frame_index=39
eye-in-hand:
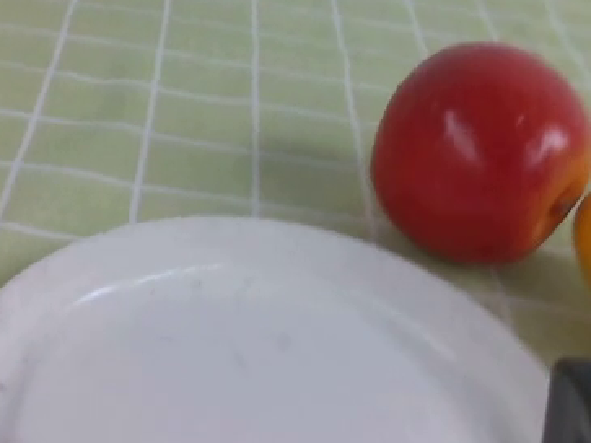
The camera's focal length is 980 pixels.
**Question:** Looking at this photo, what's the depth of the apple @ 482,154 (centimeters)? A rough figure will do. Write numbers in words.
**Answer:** Thirty-five centimetres

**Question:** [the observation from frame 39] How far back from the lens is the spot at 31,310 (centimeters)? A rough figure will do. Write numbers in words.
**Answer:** Thirty centimetres

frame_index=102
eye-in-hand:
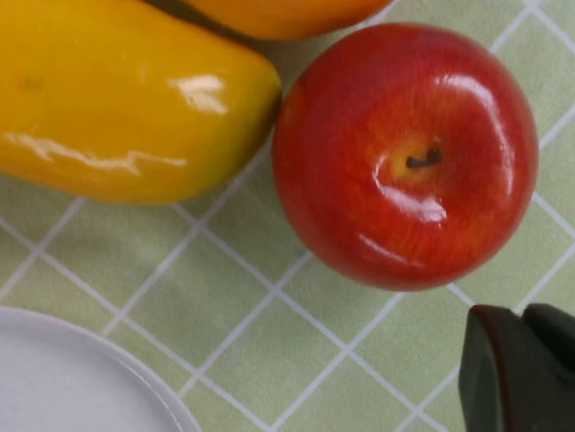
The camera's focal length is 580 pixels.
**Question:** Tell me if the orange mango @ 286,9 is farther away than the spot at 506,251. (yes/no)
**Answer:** No

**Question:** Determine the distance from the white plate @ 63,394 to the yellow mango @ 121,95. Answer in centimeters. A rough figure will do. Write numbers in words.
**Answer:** Thirteen centimetres

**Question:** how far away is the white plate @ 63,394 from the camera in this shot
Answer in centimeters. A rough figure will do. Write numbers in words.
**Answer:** Twenty-three centimetres

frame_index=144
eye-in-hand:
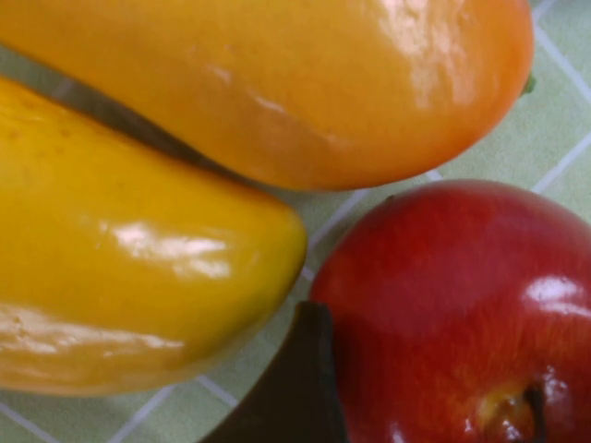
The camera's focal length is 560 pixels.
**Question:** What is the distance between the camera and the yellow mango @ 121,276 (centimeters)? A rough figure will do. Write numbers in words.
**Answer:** Eleven centimetres

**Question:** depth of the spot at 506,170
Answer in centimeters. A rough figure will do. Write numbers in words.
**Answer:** Sixteen centimetres

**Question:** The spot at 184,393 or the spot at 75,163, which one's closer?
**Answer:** The spot at 184,393

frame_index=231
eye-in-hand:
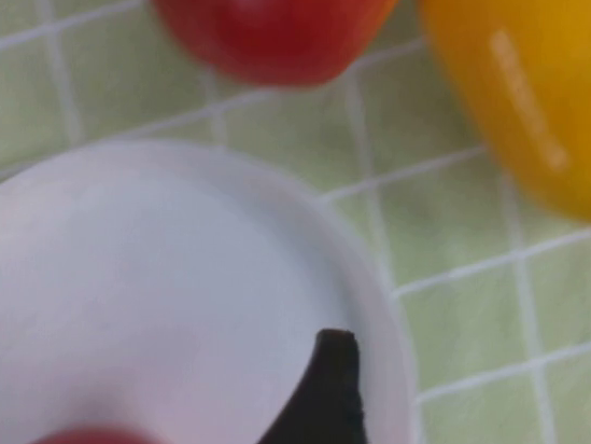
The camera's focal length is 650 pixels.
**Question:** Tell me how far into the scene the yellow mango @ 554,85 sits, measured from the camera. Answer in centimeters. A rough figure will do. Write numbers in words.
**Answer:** Eighteen centimetres

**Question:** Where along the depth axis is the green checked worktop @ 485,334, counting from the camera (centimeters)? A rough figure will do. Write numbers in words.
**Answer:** Twenty-four centimetres

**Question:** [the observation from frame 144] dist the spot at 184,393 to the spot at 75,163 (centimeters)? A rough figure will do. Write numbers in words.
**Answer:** Eight centimetres

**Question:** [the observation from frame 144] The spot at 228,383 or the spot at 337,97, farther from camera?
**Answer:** The spot at 337,97

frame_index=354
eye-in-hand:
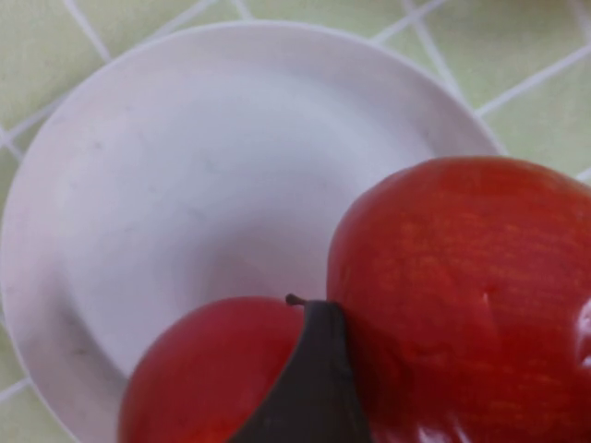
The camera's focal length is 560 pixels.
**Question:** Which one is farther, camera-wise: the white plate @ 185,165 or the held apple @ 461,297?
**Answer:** The white plate

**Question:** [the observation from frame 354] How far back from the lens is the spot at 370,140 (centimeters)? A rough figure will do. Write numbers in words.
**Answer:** Twenty centimetres

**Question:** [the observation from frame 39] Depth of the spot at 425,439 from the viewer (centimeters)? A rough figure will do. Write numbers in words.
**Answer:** Thirty-one centimetres

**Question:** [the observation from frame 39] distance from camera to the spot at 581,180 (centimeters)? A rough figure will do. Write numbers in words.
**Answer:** Thirty-seven centimetres

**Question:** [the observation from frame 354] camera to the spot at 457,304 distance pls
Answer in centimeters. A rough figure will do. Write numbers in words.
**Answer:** Nine centimetres

